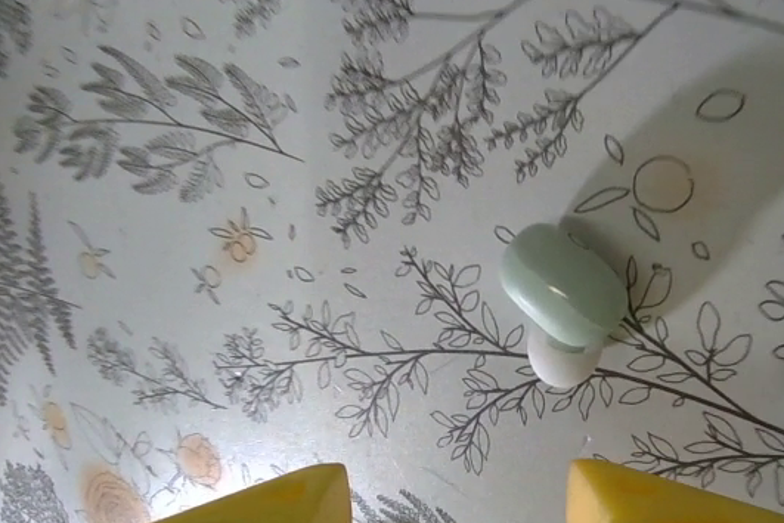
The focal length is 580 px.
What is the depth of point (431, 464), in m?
0.12
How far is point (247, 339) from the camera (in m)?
0.14
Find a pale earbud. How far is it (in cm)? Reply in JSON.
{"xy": [570, 293], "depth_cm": 9.2}
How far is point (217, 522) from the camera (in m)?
0.07
